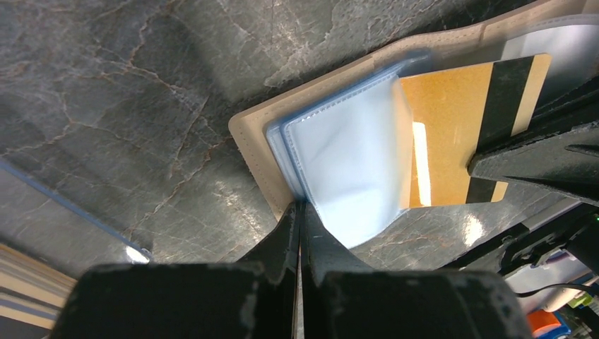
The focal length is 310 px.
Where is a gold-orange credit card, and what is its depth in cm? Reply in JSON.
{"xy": [465, 106], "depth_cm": 12.6}
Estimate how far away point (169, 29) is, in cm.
8.6
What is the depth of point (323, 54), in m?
0.108
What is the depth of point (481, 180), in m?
0.151
